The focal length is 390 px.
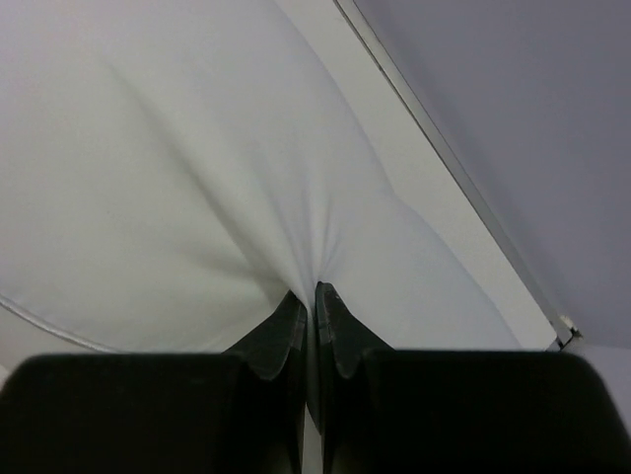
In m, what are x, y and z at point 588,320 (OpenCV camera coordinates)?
(0.350, 0.108, 0.486)

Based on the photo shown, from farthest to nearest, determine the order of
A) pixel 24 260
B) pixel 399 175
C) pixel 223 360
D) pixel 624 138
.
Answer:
1. pixel 399 175
2. pixel 624 138
3. pixel 24 260
4. pixel 223 360

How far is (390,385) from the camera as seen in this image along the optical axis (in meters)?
0.04

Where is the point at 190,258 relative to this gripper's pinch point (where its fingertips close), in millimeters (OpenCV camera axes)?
(-69, -8, 71)

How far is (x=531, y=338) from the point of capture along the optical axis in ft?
1.60

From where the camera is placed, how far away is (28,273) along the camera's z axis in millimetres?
196

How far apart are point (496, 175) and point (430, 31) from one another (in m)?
0.18

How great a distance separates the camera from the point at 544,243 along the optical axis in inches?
18.55

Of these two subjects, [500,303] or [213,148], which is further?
[500,303]

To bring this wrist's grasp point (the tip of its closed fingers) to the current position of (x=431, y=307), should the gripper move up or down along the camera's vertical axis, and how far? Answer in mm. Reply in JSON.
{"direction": "down", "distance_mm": 49}

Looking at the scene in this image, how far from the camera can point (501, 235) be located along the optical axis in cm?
50.2

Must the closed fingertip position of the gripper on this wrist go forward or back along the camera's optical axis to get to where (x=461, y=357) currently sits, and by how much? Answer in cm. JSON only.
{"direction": "back", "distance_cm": 11.6}

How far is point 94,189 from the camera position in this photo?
205 mm

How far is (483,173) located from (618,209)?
0.15m

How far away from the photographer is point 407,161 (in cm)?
47.2

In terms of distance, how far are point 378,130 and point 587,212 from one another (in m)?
0.24

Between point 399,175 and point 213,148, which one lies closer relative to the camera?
point 213,148

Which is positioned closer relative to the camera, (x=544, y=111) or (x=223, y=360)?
(x=223, y=360)

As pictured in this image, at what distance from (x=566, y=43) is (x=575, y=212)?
0.18m

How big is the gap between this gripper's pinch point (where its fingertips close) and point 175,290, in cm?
10.4

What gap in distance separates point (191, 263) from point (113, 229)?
0.147 ft

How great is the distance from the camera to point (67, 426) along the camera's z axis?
0.03m

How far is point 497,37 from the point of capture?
1.230 ft

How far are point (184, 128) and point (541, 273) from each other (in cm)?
47.7

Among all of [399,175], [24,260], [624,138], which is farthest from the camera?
[399,175]

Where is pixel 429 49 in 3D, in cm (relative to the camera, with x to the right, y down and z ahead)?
(13.5, -21.3, 44.4)

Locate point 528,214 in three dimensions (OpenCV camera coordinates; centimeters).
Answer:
(26.2, -2.5, 46.6)
